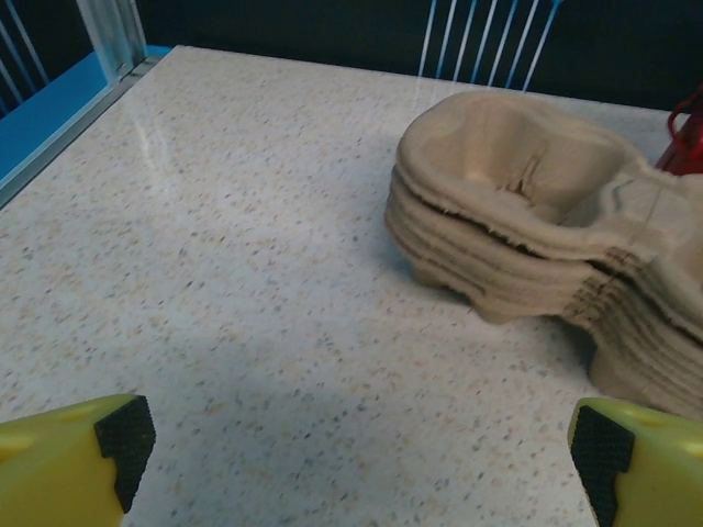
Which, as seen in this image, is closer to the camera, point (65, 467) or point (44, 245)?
point (65, 467)

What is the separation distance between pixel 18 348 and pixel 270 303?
0.398 feet

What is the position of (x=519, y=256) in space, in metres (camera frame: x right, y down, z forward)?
(0.066, -0.003, 0.169)

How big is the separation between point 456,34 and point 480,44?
0.087 feet

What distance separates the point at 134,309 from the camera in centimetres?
22.3

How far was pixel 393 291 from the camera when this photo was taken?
24.3 cm

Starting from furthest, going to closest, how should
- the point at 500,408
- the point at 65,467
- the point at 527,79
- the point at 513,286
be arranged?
the point at 527,79 → the point at 500,408 → the point at 513,286 → the point at 65,467

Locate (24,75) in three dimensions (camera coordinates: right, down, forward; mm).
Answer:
(-280, -161, 363)

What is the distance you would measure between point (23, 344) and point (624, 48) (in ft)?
1.744

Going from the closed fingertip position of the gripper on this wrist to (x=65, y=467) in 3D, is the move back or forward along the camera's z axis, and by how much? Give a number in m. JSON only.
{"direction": "back", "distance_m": 0.024}

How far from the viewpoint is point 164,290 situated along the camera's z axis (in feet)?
0.763

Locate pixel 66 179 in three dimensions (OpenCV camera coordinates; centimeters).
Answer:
(-19.5, -5.7, 28.9)

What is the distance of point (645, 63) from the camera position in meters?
0.416

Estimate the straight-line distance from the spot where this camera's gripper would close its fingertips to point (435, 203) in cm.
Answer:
10.7

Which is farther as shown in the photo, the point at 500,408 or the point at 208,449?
the point at 500,408

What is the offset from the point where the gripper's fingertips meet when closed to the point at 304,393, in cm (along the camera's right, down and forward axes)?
(-2.3, 2.6, 10.5)

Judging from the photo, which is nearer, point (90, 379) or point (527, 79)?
point (90, 379)

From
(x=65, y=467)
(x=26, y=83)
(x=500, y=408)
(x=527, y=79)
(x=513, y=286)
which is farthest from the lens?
(x=527, y=79)

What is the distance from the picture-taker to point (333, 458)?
18.0cm

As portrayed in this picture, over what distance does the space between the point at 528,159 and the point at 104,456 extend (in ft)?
0.739

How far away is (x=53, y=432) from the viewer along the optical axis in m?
0.073

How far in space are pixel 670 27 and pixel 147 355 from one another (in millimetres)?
510

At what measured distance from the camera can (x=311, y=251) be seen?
0.259 meters

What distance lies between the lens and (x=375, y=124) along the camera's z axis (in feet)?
1.199

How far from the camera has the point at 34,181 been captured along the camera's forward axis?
28.6 cm

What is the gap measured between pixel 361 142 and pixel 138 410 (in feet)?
0.955

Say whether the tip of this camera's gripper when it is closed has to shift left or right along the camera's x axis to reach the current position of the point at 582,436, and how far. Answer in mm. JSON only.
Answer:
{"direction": "right", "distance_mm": 47}
